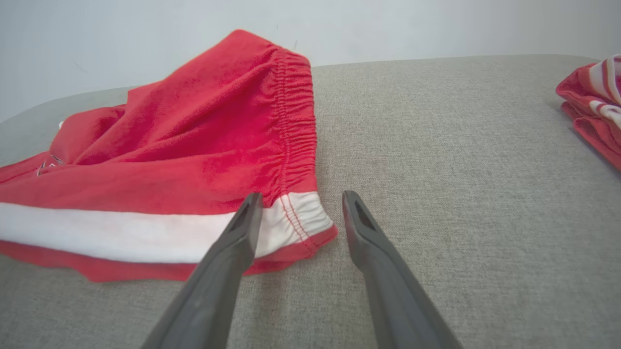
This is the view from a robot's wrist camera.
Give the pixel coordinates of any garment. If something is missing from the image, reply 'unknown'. x=194, y=146
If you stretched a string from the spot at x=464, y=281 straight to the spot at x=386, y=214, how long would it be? 5 cm
